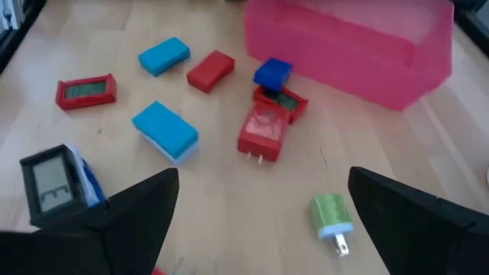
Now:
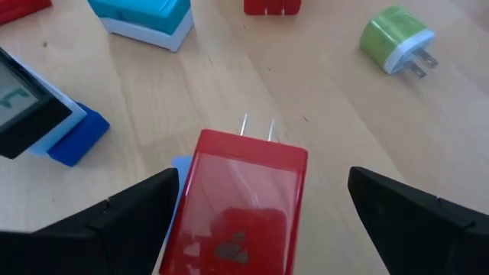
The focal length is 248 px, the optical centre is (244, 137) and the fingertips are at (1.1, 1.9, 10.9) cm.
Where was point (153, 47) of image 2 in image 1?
[164, 158]
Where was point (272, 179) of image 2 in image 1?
out of view
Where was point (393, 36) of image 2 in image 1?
[325, 217]
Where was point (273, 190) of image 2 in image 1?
out of view
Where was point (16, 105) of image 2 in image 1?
[59, 197]
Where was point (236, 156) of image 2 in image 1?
out of view
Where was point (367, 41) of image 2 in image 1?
[311, 207]
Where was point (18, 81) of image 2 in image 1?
[67, 180]
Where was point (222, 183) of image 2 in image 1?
out of view
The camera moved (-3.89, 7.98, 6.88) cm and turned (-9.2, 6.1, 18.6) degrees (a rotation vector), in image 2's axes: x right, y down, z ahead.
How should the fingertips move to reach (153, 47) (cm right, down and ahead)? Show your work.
Match in image 1: (164, 158)
Lens distortion: small
With the camera's turn undone = (164, 158) rotated by (9.2, -6.1, -18.6) degrees = (140, 148)
Shift in y = 148 - 47 = 101 px
Pixels from centre = 148 - 137 = 11 px
Depth = (focal length * move down - pixels from centre * move ahead) / shift = (248 * 7.98 - 11 * 6.88) / 101 = (1979.04 - 75.68) / 101 = 1903.36 / 101 = 18.8 cm
Right of the camera = (x - centre x) * depth / focal length = (153 - 244) * 18.8 / 248 = -6.9 cm
Down from the camera = (y - centre y) * depth / focal length = (47 - 137) * 18.8 / 248 = -6.8 cm
From the fingertips = (right, down, depth) - fingertips = (-6.9, -6.8, 18.8) - (1.1, 1.9, 10.9) = (-8.0, -8.7, 7.9) cm
Between the fingers? no
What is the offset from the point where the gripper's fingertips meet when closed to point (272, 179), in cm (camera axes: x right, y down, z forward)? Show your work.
Match in image 1: out of view, so can't triangulate
Depth by eye ≈ 9.1 cm
Right of the camera = (x - centre x) * depth / focal length = (272 - 244) * 9.1 / 248 = 1.0 cm
Down from the camera = (y - centre y) * depth / focal length = (179 - 137) * 9.1 / 248 = 1.5 cm
From the fingertips = (right, down, depth) - fingertips = (1.0, 1.5, 9.1) - (1.1, 1.9, 10.9) = (-0.1, -0.4, -1.8) cm
Between the fingers? yes
